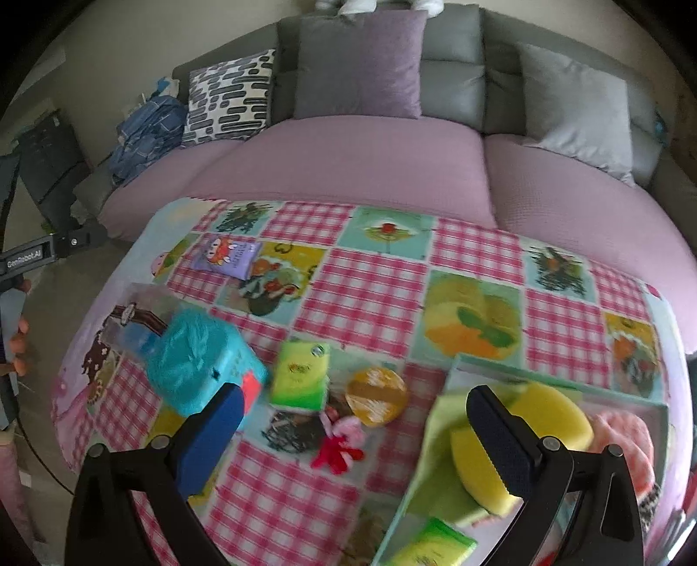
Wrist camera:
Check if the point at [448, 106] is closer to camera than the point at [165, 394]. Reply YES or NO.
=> NO
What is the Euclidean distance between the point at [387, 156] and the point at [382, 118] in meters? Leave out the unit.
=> 0.262
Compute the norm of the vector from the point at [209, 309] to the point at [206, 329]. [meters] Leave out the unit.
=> 0.143
